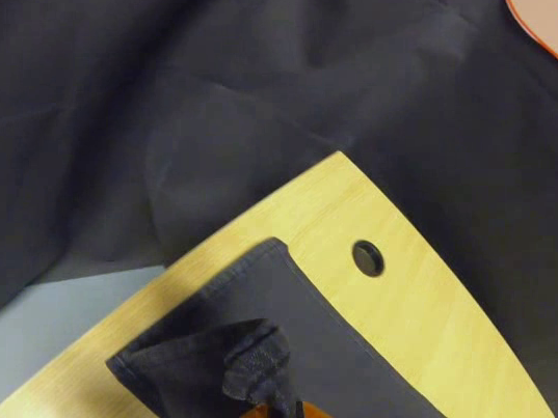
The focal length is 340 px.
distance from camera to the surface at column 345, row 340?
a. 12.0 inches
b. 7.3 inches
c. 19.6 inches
a

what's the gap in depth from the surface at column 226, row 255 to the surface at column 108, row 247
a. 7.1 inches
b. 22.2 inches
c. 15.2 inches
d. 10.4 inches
b

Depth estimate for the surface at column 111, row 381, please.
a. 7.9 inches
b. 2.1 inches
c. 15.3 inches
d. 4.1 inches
a

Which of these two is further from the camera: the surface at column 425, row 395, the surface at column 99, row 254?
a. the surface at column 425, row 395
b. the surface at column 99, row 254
b

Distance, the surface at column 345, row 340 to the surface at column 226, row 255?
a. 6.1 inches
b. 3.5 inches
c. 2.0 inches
a

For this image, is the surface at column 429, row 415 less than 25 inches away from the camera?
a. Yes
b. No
a

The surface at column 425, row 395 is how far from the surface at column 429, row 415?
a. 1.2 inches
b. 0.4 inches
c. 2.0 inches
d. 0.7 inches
a

